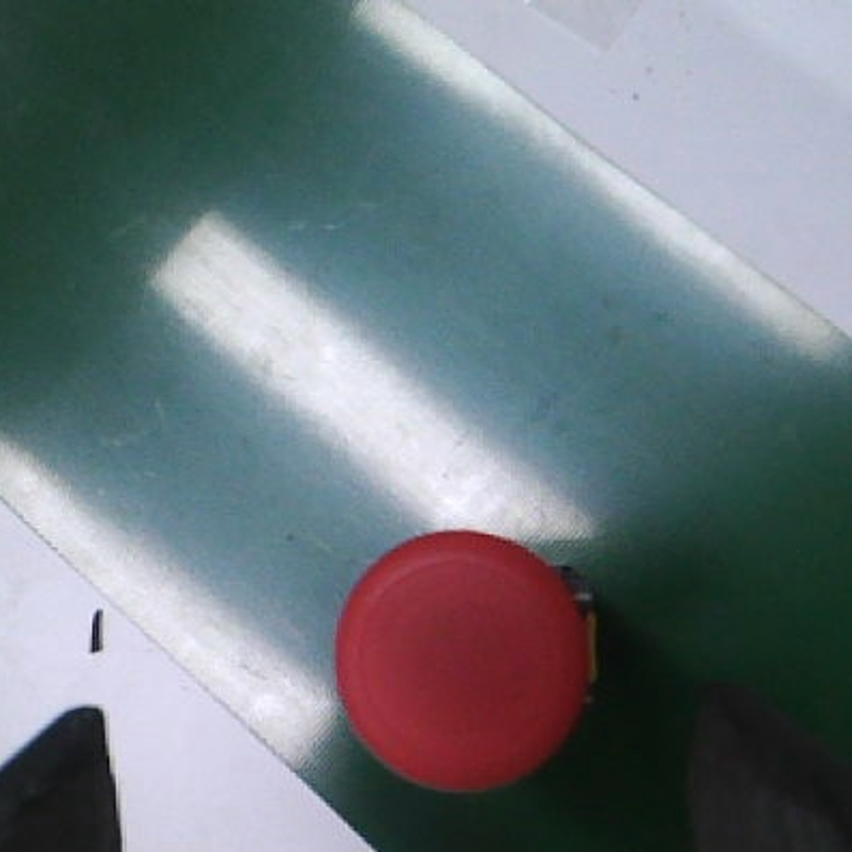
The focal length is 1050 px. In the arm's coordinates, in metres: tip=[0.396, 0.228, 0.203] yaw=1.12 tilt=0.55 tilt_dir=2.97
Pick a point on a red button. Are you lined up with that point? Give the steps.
Red button: at (460, 649)
Going straight down, the gripper lands at: (436, 763)
Error right in the image ≈ 0.004 m
Error up in the image ≈ 0.014 m
Image right, in the arm's axes = (cos(yaw), sin(yaw)) = (cos(1.12), sin(1.12)) = (0.436, 0.900)
Image up, in the arm's axes = (-sin(yaw), cos(yaw)) = (-0.900, 0.436)
Move = error right * image right + error up * image up = 0.004 * (0.436, 0.900) + 0.014 * (-0.900, 0.436) = (-0.011, 0.010) m
New position = tip + move = (0.396, 0.228) + (-0.011, 0.010) = (0.385, 0.238) m
Distance to move = sqrt((-0.011)^2 + 0.010^2) = 0.015 m
Lined up (within 0.02 m)? 0.015 < 0.02, so yes
